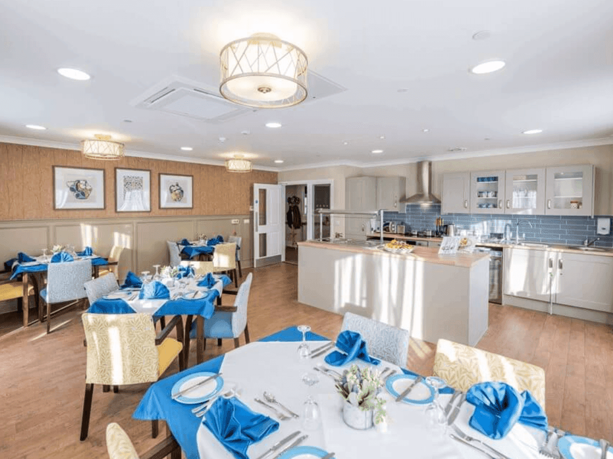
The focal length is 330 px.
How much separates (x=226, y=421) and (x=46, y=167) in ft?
18.5

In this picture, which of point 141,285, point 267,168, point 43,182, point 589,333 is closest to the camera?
point 141,285

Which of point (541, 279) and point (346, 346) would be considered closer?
point (346, 346)

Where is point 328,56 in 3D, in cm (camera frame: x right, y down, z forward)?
(14, -112, 217)

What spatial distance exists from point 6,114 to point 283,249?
607cm

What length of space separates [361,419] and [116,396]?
7.76 ft

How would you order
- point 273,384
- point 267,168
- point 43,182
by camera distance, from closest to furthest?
point 273,384
point 43,182
point 267,168

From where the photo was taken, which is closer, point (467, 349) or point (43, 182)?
point (467, 349)

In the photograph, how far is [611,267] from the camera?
174 inches

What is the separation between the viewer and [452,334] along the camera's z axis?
3.62m

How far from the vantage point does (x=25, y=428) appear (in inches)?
90.9

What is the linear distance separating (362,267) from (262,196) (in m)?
4.47

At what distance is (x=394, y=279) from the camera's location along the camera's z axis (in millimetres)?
4072

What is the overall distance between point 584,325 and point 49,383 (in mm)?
6084

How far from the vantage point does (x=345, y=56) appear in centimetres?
217

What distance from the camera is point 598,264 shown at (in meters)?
4.50

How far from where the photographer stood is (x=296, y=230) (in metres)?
10.1

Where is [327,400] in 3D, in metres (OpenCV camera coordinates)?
(0.09, 0.74, 1.45)

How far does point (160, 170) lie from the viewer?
6.47 metres

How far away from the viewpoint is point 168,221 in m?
6.61

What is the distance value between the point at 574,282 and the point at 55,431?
5952 mm

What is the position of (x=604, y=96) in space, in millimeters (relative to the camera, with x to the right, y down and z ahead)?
(2633, -1174, 3007)

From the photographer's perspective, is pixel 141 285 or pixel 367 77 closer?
pixel 367 77
